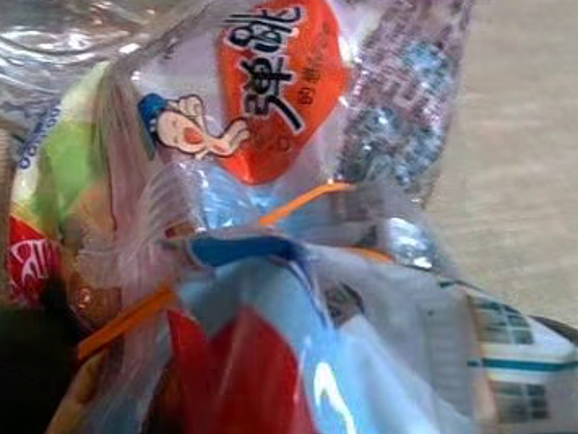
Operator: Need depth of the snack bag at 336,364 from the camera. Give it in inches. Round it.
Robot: It's 2in away.
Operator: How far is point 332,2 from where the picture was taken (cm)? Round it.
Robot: Its depth is about 10cm.
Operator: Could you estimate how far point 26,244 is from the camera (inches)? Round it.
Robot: Maybe 4in.
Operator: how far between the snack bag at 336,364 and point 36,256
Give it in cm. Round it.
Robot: Straight line: 6cm.
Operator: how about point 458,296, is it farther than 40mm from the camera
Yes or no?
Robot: Yes.
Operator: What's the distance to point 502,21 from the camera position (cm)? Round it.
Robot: I'd estimate 20cm.
